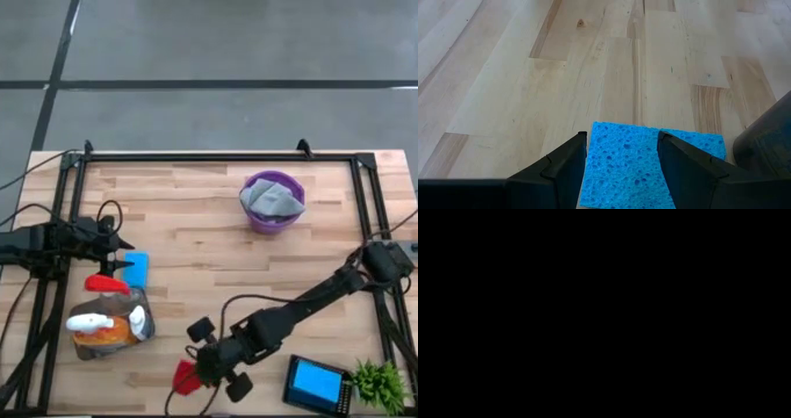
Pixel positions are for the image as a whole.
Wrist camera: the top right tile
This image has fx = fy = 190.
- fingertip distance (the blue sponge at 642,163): 40 mm
